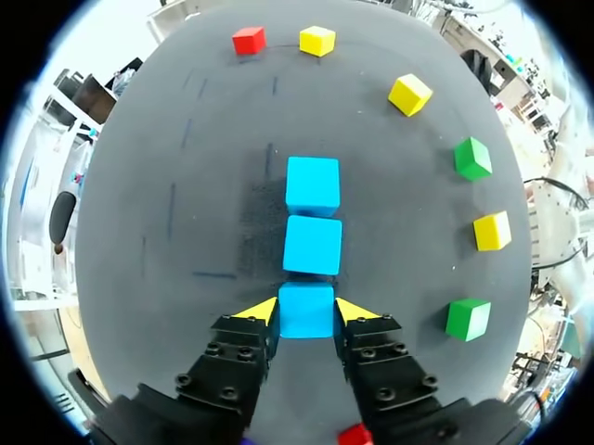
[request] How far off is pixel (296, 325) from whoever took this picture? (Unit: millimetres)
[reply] around 96 mm
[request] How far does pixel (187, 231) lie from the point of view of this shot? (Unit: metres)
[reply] around 0.131 m
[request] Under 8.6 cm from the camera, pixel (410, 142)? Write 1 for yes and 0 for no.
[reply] 0
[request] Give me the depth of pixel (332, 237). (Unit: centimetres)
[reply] around 10.5 cm
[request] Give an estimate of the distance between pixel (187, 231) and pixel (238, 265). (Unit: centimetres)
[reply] around 4.9 cm
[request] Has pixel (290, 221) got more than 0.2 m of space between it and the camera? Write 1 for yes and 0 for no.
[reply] 0
